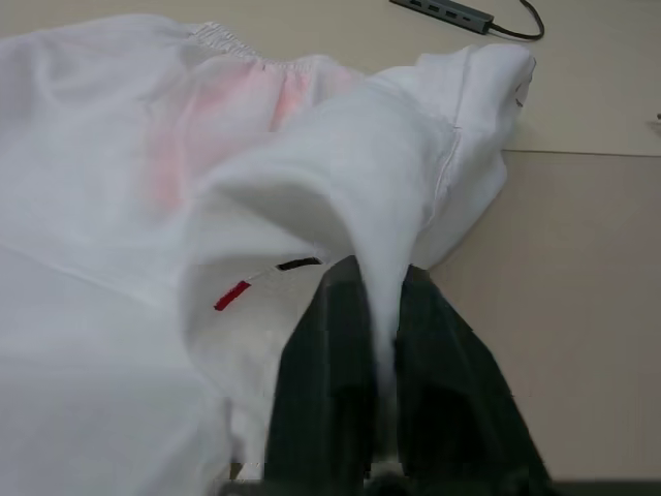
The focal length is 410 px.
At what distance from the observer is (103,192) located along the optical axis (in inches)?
7.48

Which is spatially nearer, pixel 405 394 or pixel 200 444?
pixel 405 394

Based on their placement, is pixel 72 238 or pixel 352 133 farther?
pixel 72 238

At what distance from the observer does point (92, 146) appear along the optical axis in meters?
0.202

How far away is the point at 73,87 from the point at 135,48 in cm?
4.6

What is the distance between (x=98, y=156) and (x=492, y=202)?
21.6 centimetres

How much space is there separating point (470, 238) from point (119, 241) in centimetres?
17.2

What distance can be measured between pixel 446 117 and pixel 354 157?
9.0cm

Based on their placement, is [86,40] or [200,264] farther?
[86,40]

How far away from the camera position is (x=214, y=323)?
0.422ft

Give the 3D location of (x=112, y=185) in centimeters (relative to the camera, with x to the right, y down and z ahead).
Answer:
(-10.4, -3.1, 19.2)

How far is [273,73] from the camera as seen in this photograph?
0.771 ft

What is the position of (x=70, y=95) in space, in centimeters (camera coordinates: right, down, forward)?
(-14.0, -8.4, 21.6)

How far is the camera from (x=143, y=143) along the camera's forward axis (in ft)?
0.665

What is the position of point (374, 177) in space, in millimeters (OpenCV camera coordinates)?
(9, -16, 86)

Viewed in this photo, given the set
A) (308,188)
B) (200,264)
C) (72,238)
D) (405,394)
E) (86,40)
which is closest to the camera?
(405,394)

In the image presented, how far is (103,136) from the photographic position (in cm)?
20.5

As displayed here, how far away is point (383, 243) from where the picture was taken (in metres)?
0.077

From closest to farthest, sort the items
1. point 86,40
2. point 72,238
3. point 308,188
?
point 308,188 < point 72,238 < point 86,40

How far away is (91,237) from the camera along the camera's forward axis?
0.584ft

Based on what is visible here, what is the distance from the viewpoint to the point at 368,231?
0.254 feet

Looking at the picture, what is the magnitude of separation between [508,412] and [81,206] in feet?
0.640

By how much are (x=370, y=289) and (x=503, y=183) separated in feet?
0.627
